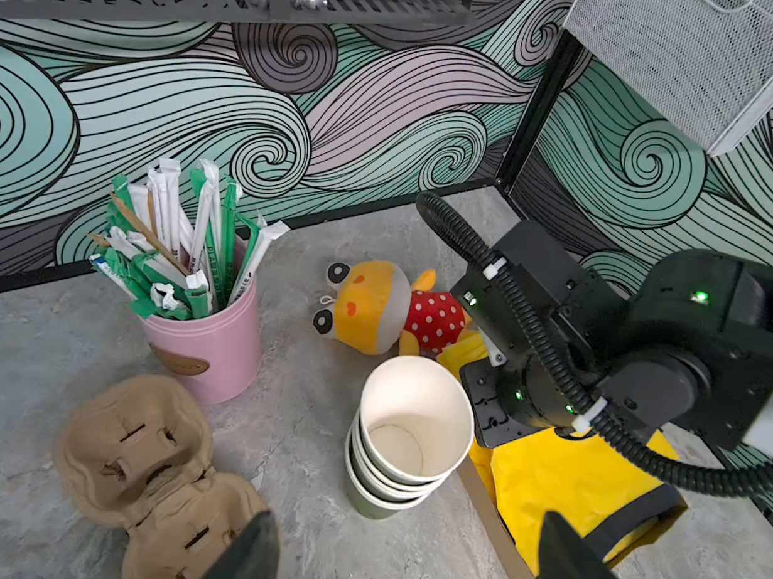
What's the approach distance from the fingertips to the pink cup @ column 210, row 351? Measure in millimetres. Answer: approx. 264 millimetres
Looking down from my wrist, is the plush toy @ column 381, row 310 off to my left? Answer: yes
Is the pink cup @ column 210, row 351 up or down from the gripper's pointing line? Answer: down
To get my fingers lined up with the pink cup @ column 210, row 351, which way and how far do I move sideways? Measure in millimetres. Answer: 179 millimetres to the left
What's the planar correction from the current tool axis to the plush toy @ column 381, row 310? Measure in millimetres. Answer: 26 millimetres to the left / 161 millimetres down
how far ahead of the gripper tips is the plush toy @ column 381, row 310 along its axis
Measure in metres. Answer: approx. 0.375 metres
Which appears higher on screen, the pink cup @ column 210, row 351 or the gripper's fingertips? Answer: the pink cup @ column 210, row 351
